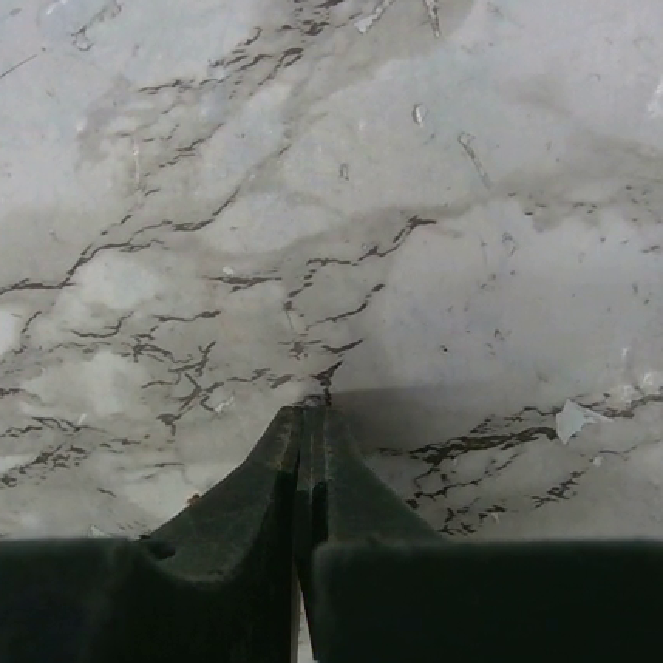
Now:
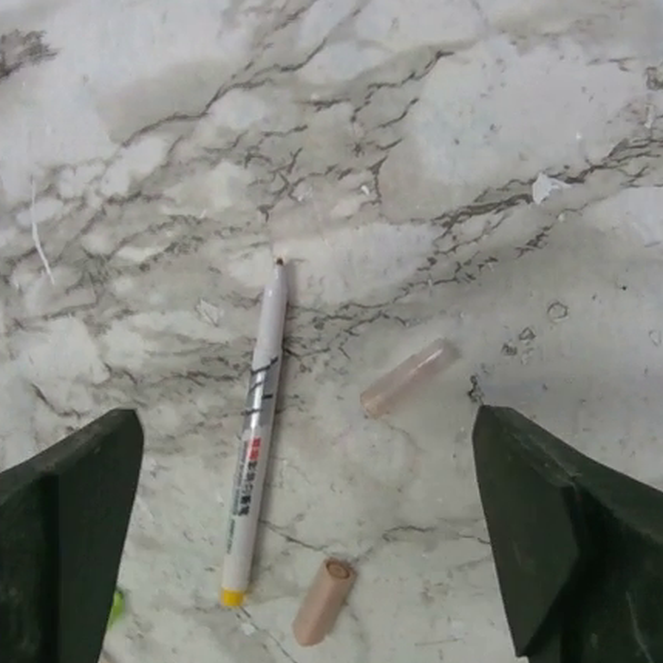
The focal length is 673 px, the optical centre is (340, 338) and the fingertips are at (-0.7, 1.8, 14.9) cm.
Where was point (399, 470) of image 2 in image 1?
out of view
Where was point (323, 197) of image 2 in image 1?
[251, 409]
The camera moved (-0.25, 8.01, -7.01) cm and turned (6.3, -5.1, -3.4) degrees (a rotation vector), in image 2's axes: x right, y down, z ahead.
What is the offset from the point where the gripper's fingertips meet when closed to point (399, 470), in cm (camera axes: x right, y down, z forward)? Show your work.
In image 1: out of view, so can't triangulate
Depth ≈ 22.9 cm
Right of the camera = (x - centre x) × depth / focal length = (399 - 340) × 22.9 / 673 = 2.0 cm
Down from the camera = (y - centre y) × depth / focal length = (470 - 338) × 22.9 / 673 = 4.5 cm
Offset = (right, down, depth) - fingertips = (2.0, 4.5, 22.9) - (-0.7, 1.8, 14.9) = (2.7, 2.7, 8.0) cm
Would closing now pinch that exact spot? no
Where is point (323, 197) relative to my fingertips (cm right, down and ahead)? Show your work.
In image 1: (251, 409)
Lens distortion: small
With the camera's turn undone = (251, 409) rotated by (-6.3, 5.1, 3.4) degrees = (304, 480)
Shift in y = 480 - 197 = 283 px
Pixels from centre = 480 - 338 = 142 px
Depth = (focal length × move down - pixels from centre × move ahead) / shift = (673 × 8.01 - 142 × (-7.01)) / 283 = (5390.73 - (-995.42)) / 283 = 6386.15 / 283 = 22.6 cm
Right of the camera = (x - centre x) × depth / focal length = (323 - 340) × 22.6 / 673 = -0.6 cm
Down from the camera = (y - centre y) × depth / focal length = (197 - 338) × 22.6 / 673 = -4.7 cm
Offset = (right, down, depth) - fingertips = (-0.6, -4.7, 22.6) - (-0.7, 1.8, 14.9) = (0.1, -6.5, 7.7) cm
Would closing now pinch that exact spot? no
